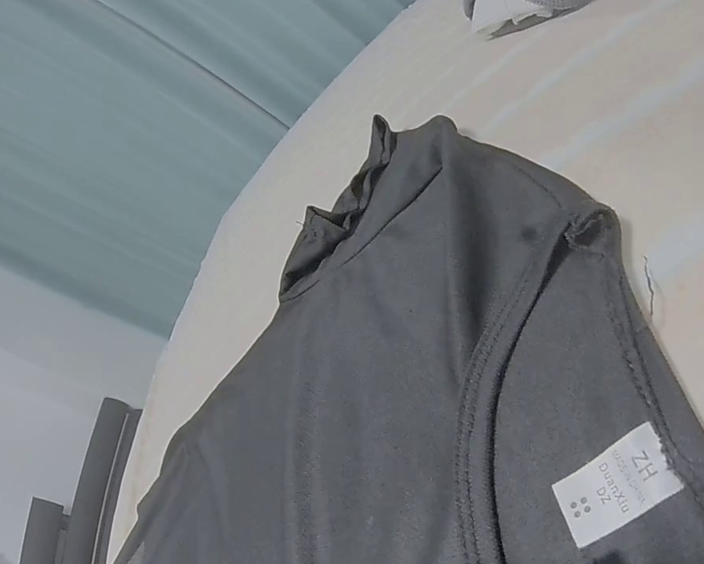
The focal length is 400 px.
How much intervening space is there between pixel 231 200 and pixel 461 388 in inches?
74.71

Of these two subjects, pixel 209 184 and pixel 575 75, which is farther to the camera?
pixel 209 184

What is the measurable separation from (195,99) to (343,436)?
1718 millimetres

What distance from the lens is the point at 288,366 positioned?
268mm

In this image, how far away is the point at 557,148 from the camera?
17.0 centimetres

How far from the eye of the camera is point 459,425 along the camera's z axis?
4.86 inches

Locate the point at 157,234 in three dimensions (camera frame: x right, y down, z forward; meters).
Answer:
(-0.966, -0.266, 2.071)

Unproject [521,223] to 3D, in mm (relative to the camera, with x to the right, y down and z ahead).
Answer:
(64, -25, 152)

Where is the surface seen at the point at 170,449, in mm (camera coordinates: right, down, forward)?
(-223, 180, 453)

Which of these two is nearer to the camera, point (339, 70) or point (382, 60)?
point (382, 60)

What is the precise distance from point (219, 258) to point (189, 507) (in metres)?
0.71

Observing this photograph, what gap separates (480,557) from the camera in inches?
3.59

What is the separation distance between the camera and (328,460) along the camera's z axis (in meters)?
0.18

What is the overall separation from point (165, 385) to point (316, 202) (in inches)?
22.16

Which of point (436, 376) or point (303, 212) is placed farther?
point (303, 212)

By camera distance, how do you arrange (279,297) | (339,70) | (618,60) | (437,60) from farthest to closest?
(339,70) > (437,60) > (279,297) > (618,60)

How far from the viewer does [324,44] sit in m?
1.41

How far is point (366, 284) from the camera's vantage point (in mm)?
234

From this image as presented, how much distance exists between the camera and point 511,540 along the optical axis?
0.290ft

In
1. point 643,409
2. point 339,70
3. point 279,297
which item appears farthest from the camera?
point 339,70

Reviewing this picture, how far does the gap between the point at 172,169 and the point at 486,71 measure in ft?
5.84

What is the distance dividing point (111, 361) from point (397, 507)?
107.53 inches

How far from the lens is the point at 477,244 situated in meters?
0.17
